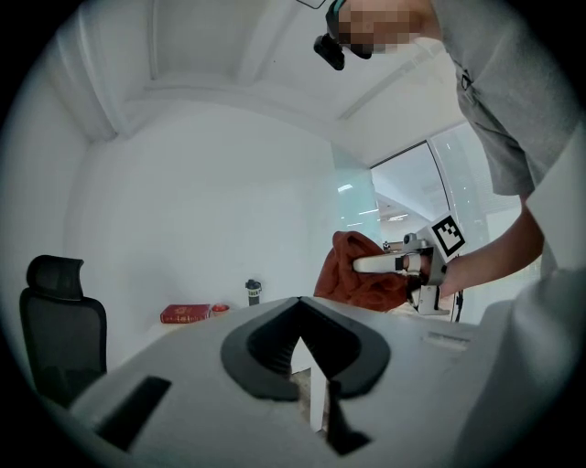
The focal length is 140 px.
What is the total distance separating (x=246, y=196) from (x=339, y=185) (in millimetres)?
1048

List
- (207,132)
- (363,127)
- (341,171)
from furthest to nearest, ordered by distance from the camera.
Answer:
(363,127), (341,171), (207,132)

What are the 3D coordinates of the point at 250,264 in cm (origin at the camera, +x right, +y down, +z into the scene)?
(-31.1, 22.8, 94.0)

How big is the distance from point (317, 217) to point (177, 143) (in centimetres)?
137.3

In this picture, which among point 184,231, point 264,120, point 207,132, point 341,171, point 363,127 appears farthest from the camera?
point 363,127

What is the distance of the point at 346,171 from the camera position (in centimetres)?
162.4

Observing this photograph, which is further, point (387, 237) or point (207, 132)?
point (387, 237)

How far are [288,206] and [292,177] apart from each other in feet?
0.956

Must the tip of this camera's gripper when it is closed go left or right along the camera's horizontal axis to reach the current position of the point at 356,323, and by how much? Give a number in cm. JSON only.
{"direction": "right", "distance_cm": 2.8}

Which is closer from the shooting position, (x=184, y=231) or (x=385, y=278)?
(x=385, y=278)

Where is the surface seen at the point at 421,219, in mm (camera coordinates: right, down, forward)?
(4399, -441, 3771)

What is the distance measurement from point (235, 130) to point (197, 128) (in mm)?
346

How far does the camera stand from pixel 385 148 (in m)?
1.726

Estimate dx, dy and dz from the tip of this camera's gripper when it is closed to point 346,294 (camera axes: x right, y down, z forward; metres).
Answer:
(0.073, 0.044, 0.087)

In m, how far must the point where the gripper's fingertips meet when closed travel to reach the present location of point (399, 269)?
0.155

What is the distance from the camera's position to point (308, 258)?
1.156 m

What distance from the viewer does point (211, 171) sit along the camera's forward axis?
35.76 inches

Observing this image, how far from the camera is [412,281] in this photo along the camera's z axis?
17.7 centimetres

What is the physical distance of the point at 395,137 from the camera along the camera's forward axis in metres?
1.563

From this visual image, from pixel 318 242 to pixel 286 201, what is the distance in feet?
1.520

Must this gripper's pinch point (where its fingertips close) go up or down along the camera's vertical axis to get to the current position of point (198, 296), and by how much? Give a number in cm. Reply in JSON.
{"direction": "down", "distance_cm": 36.7}

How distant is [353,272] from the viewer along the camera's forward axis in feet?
0.665

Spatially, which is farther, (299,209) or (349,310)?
(299,209)

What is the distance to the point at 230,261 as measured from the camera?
0.882m

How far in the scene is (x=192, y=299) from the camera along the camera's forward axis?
0.729 metres

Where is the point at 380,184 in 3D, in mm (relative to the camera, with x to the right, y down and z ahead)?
(1744, -984, 2454)

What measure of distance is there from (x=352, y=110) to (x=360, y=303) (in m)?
2.859
